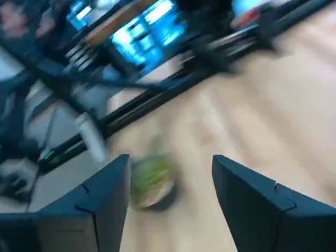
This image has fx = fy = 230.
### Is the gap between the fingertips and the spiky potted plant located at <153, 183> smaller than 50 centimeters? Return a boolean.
True

